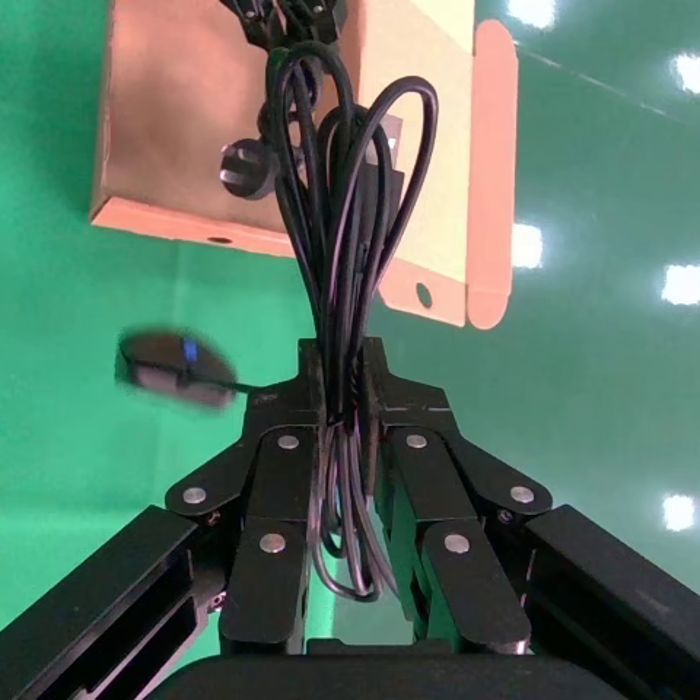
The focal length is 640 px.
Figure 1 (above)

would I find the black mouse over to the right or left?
Left.
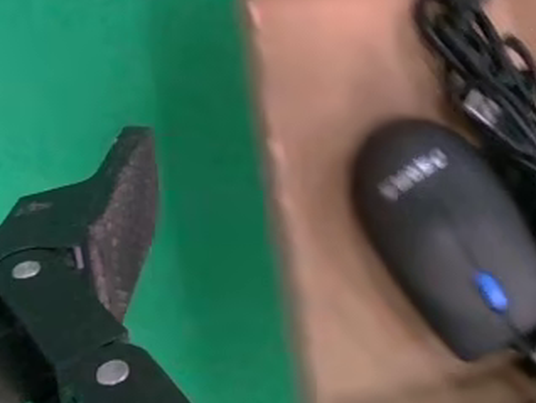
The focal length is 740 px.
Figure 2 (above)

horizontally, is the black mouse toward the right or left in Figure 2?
Right.
